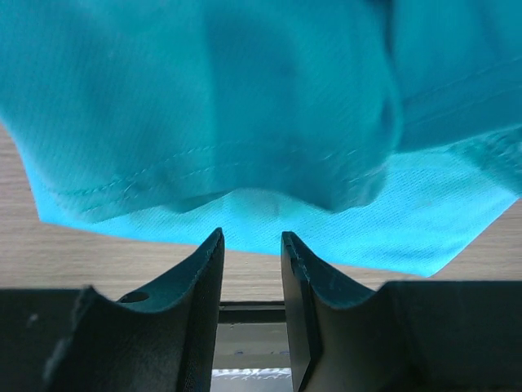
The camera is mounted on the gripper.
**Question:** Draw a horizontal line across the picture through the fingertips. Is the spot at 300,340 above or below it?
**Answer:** The spot at 300,340 appears below the fingertips in the picture.

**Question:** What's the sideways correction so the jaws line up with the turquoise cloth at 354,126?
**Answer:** Probably 1.1in right.

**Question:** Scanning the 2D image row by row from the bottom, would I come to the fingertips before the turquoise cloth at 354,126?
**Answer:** Yes.

